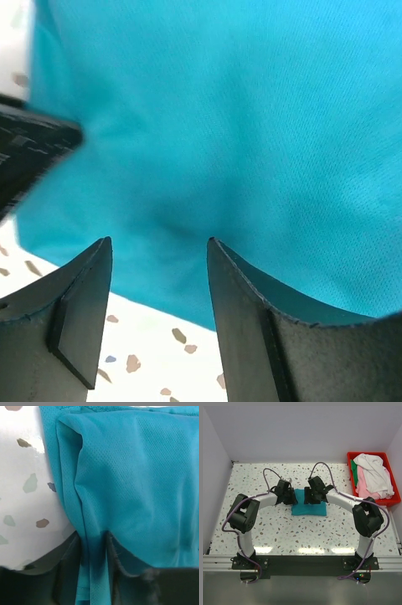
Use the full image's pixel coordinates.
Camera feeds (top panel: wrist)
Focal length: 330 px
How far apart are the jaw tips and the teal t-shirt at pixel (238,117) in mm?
69

